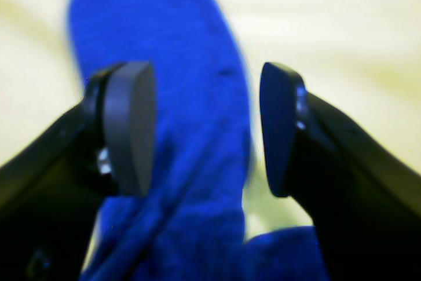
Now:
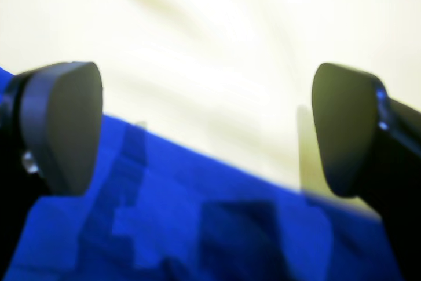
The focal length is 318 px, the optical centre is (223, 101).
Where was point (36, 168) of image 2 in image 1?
on the gripper
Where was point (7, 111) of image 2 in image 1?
on the gripper
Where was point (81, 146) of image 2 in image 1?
on the gripper
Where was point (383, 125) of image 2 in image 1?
on the gripper
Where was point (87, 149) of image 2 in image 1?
on the gripper
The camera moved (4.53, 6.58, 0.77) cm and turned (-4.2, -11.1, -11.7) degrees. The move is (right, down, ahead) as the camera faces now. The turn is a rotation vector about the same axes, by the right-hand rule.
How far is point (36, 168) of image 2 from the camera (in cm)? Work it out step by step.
Same point in image 1: it moves with the camera, so can't triangulate
Depth by eye ≈ 7.0 cm
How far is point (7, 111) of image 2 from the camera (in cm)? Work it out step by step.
Same point in image 1: it moves with the camera, so can't triangulate
Depth by eye ≈ 6.6 cm
